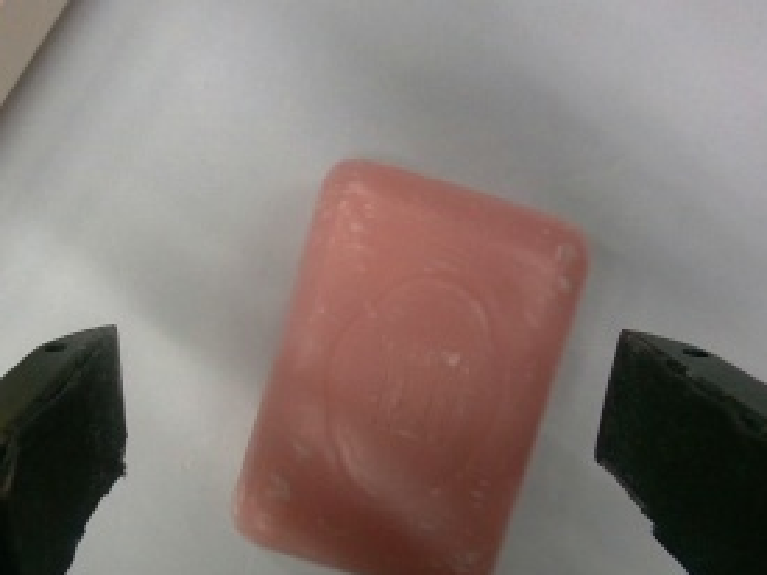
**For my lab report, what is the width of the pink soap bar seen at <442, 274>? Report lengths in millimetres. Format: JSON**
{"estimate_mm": 50}

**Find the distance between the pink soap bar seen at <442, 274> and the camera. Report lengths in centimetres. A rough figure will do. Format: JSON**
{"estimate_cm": 11}

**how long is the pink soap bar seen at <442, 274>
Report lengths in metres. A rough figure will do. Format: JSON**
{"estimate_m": 0.07}

